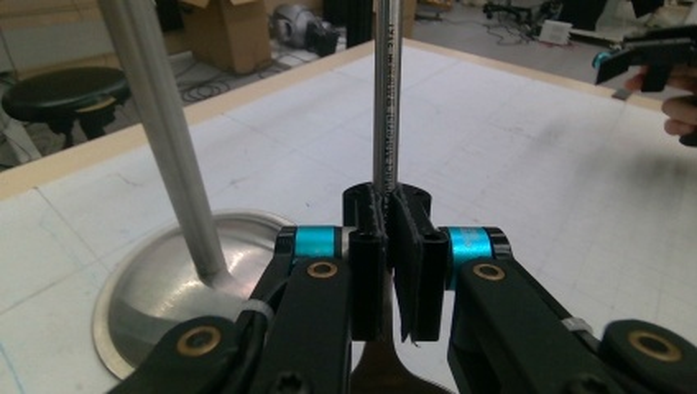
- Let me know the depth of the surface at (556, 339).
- 5.2cm
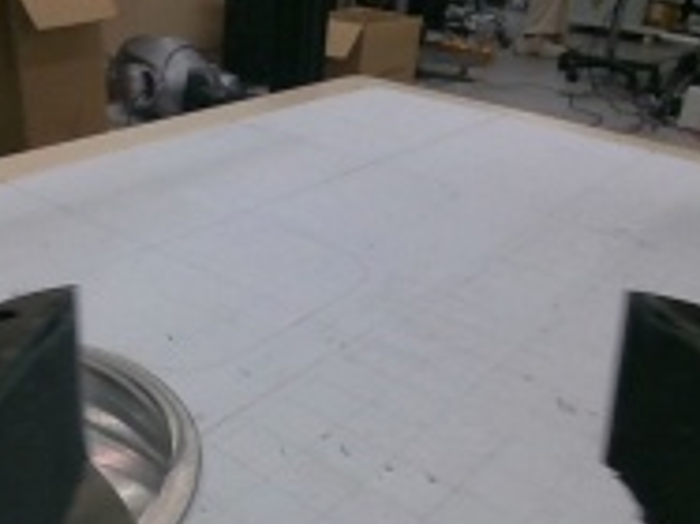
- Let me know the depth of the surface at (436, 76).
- 406.2cm
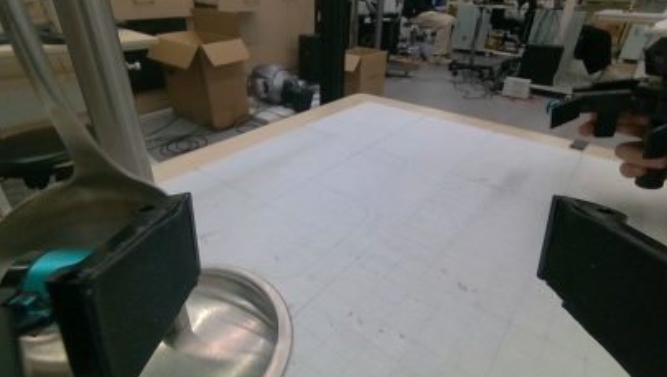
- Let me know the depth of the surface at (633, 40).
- 377.9cm
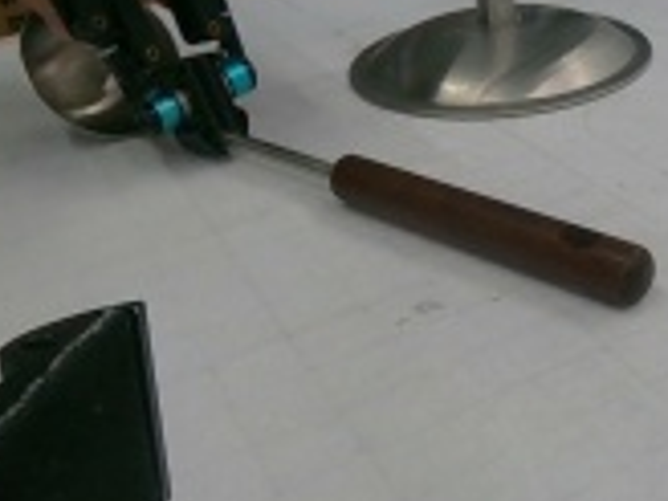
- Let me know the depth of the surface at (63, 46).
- 41.5cm
